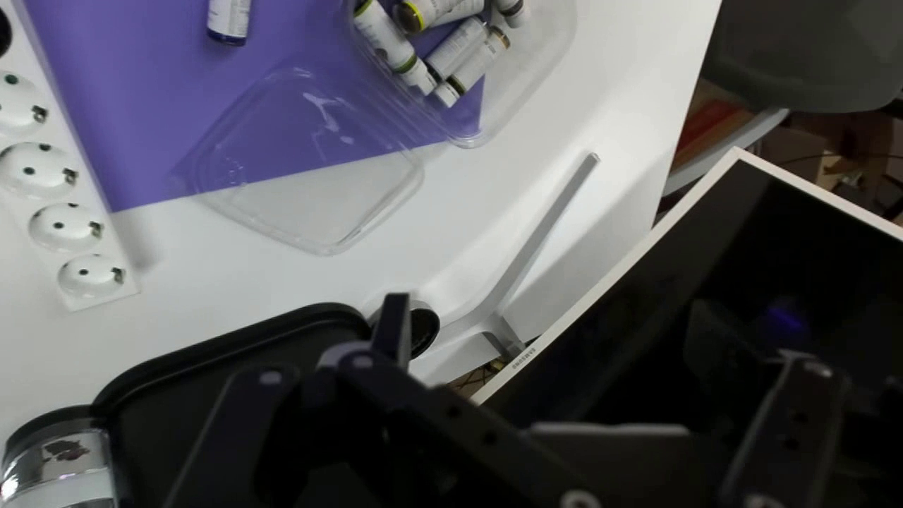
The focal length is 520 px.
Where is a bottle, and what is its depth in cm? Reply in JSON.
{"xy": [465, 76], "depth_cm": 45.2}
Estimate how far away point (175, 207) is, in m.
0.408
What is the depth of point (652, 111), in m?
0.672
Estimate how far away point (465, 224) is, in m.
0.605
